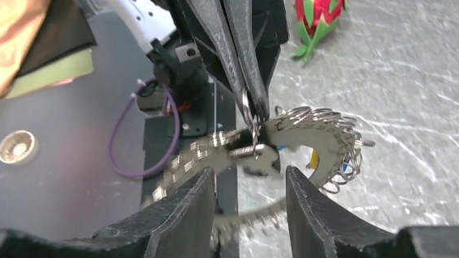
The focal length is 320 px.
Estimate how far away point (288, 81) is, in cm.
60.7
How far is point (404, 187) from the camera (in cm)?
49.2
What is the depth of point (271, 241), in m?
0.469
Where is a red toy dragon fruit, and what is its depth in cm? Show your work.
Location: (320, 5)
Opposite edges: (297, 18), (338, 18)
Size in the image = 338 - 297 = 41 px
Real size ≈ 8.0 cm
Depth = focal length · real size / size in the image = 320 · 8.0 / 41 = 62.4 cm
